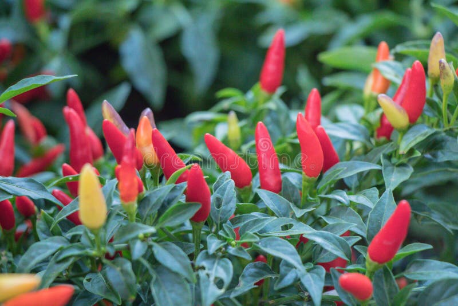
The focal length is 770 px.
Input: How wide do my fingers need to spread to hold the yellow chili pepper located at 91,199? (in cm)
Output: 1.1
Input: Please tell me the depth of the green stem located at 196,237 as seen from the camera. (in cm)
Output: 37.9
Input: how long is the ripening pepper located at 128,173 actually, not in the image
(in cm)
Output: 3.4
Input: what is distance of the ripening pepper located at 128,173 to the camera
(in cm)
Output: 34.7
